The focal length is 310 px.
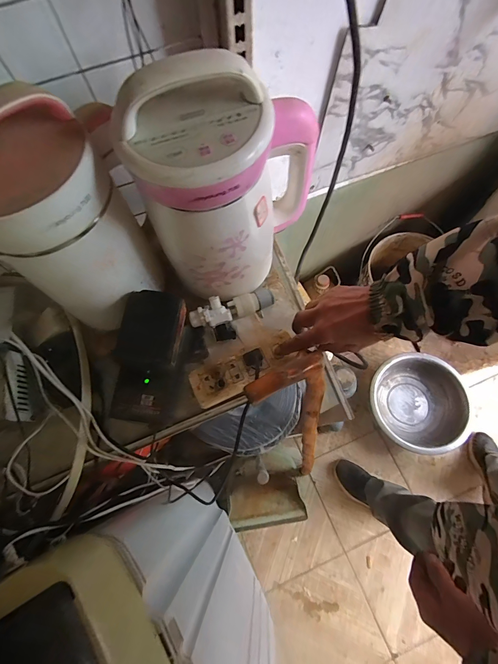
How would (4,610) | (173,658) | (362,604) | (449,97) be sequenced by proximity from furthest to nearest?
(362,604), (449,97), (173,658), (4,610)

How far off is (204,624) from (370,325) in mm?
609

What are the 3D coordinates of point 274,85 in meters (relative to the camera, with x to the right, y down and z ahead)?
(0.041, -0.392, 0.498)

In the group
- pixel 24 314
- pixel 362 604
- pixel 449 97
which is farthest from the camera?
pixel 362 604

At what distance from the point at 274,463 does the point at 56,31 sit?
1.12 meters

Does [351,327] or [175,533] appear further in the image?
[175,533]

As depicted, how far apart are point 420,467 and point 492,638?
902 millimetres

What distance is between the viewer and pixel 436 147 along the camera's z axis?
0.84 meters

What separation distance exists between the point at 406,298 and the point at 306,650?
123.1 cm

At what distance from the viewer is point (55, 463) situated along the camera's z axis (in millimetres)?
499

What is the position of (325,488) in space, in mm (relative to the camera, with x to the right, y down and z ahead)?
(282, 576, 1157)

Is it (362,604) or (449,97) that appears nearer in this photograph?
(449,97)

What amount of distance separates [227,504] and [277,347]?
87.9 cm

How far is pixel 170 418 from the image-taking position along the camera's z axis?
447 mm

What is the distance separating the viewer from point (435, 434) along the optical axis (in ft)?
3.90

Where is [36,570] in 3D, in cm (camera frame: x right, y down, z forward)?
(-22.5, 25.2, 33.1)

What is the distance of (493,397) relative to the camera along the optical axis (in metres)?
1.24

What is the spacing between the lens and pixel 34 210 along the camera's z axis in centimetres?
27.8

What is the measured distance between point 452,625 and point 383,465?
2.713 ft

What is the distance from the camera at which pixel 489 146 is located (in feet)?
3.10

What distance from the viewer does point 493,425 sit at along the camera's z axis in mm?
1202

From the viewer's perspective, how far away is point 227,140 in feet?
0.94

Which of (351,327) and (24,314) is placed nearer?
(351,327)
